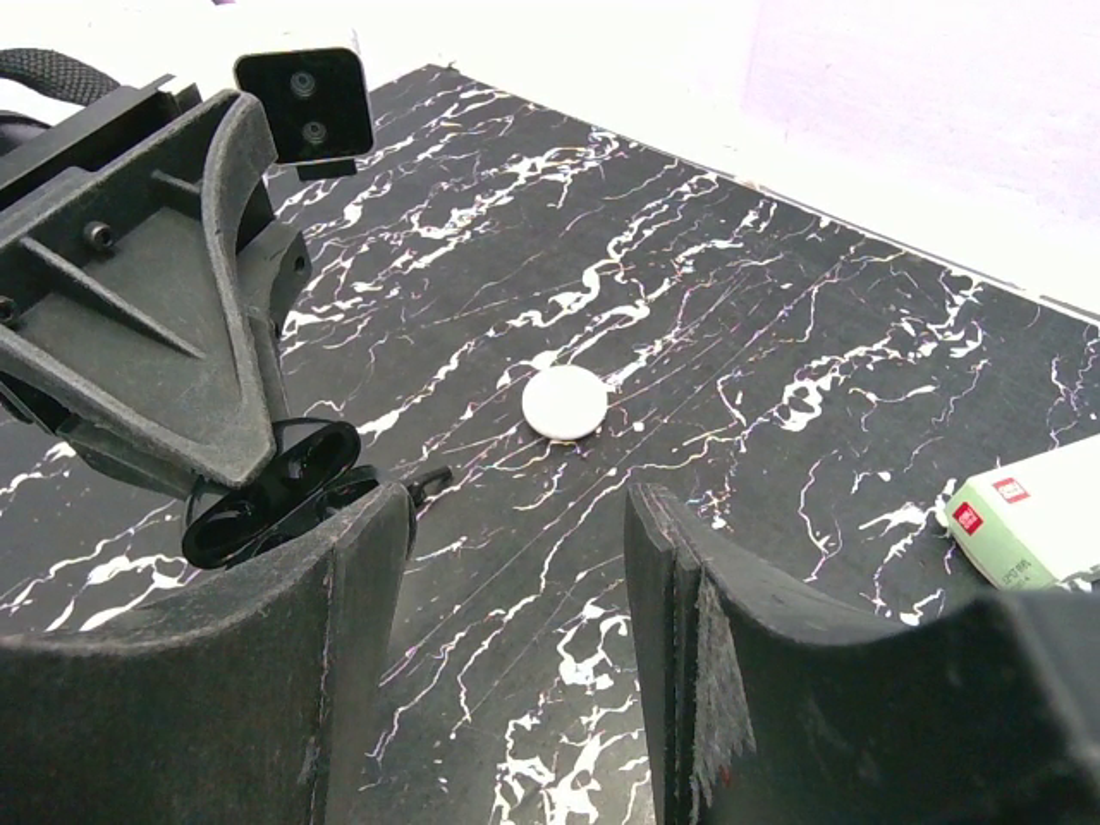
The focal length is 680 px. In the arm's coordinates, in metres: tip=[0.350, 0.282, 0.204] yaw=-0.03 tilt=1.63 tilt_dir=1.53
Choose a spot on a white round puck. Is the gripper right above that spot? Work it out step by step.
White round puck: at (562, 396)
Where the gripper would land: (561, 753)
Gap right in the image ≈ 0.008 m
Gap up in the image ≈ 0.188 m
Image right, in the arm's axes = (cos(yaw), sin(yaw)) = (cos(-0.03), sin(-0.03)) = (1.000, -0.030)
Image up, in the arm's axes = (-sin(yaw), cos(yaw)) = (0.030, 1.000)
Move = gap right × image right + gap up × image up = 0.008 × (1.000, -0.030) + 0.188 × (0.030, 1.000) = (0.014, 0.188) m
New position = tip + move = (0.350, 0.282) + (0.014, 0.188) = (0.364, 0.470) m
Length of the move = √(0.014² + 0.188²) = 0.189 m
Lined up (within 0.02 m)? 0.189 ≥ 0.02, so no
